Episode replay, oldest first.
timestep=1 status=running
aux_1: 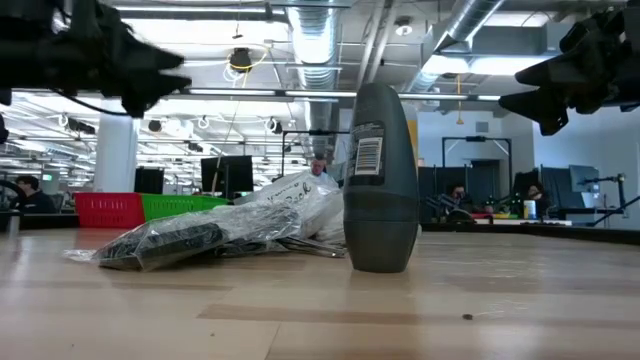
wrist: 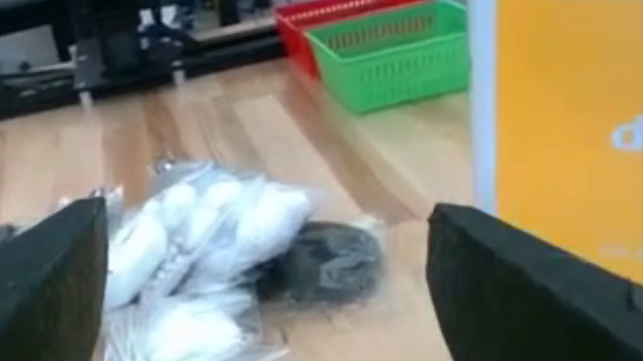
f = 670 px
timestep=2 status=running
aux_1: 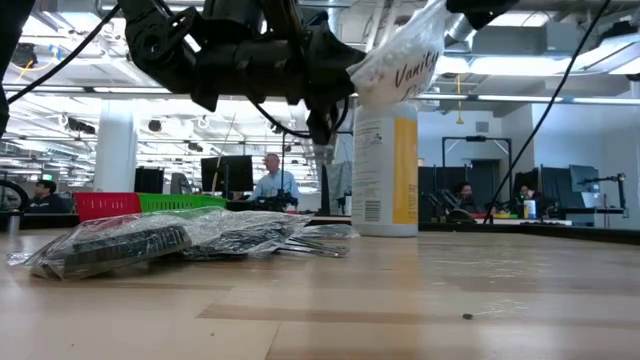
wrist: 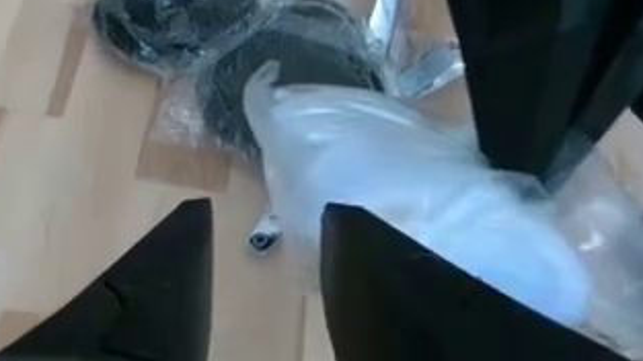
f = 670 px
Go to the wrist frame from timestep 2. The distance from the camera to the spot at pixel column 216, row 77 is 337mm.
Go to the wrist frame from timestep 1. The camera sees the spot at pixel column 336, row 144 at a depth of 565mm.
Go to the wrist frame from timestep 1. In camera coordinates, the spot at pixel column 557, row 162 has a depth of 245mm.
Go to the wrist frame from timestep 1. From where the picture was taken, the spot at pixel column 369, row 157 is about 540mm away.
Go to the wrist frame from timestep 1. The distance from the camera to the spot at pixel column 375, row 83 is 589mm.
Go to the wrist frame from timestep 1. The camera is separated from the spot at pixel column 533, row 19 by 225mm.
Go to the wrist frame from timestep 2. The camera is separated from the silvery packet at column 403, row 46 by 394mm.
